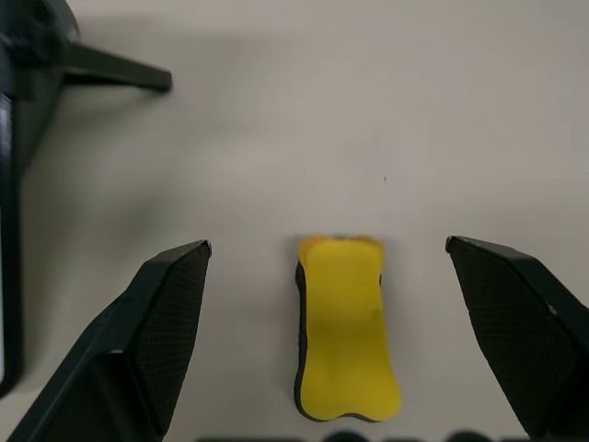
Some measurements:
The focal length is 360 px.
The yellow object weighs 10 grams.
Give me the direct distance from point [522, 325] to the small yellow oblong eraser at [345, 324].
~8.5 centimeters
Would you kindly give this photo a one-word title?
Grasping
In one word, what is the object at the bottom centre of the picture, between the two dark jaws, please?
Eraser
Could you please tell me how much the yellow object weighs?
The yellow object weighs 10 grams.
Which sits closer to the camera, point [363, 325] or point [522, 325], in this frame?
Point [522, 325] sits closer.
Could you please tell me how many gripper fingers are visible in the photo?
There are two gripper fingers visible.
